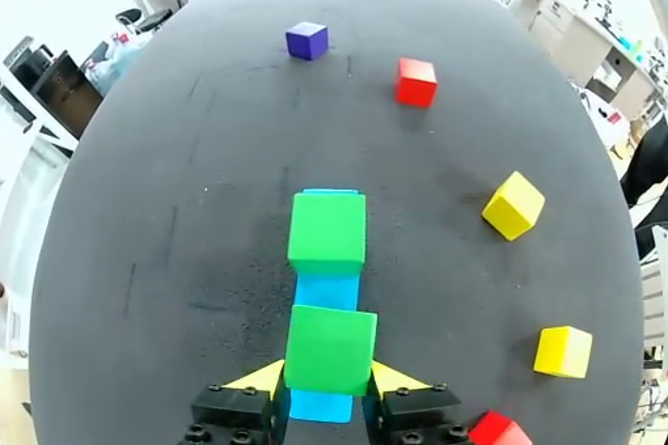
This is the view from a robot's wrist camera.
Do you know how wide the green cube located at <329, 355> is (centimetres)? Roughly 2.9 cm.
Tell which is farther away: the yellow cube located at <512, 211> or the purple cube located at <308, 37>. That's the purple cube.
Could you work out the distance between the purple cube located at <308, 37> and the yellow cube located at <512, 211> (centimetres)? It's about 23.0 cm.
Determine the distance from the green cube located at <329, 355> to the red cube located at <415, 76>. [centimetres] approx 20.9 cm
